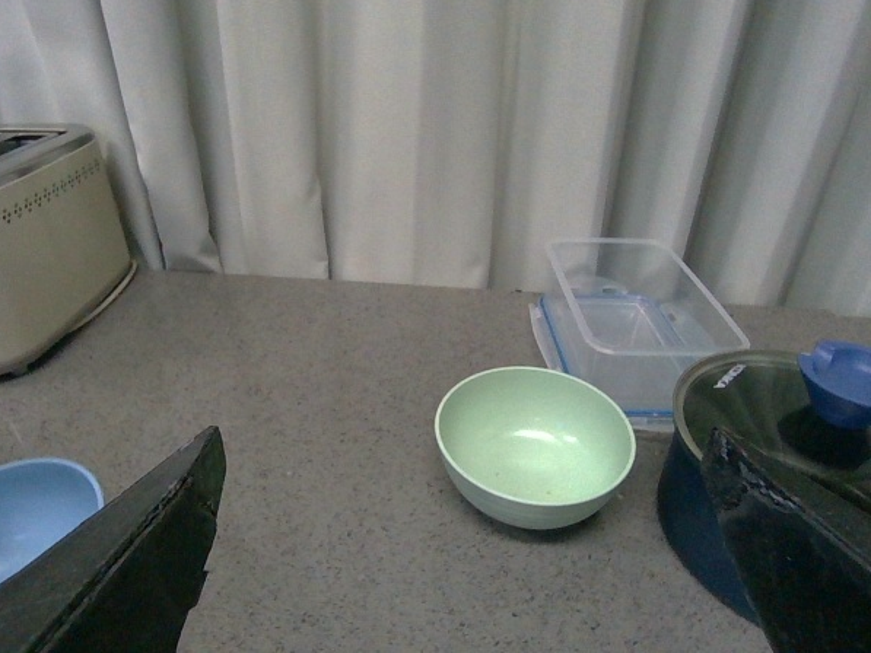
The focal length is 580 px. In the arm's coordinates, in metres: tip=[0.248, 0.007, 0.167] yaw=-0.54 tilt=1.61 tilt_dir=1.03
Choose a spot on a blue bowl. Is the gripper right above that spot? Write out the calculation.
Blue bowl: pixel (0, 518)
Where the gripper would land: below the picture
Gap right in the picture ~ -0.249 m
Gap up in the picture ~ 0.163 m
Picture right, in the arm's axes = (cos(yaw), sin(yaw)) = (cos(-0.54), sin(-0.54)) = (0.858, -0.514)
Picture up, in the arm's axes = (-sin(yaw), cos(yaw)) = (0.514, 0.858)
Move = gap right * picture right + gap up * picture up = -0.249 * (0.858, -0.514) + 0.163 * (0.514, 0.858) = (-0.130, 0.268) m
Goal = tip + move = (0.248, 0.007) + (-0.130, 0.268) = (0.118, 0.275) m
Length of the move = sqrt((-0.130)**2 + 0.268**2) = 0.298 m
Lined up (within 0.02 m)? 0.298 >= 0.02, so no
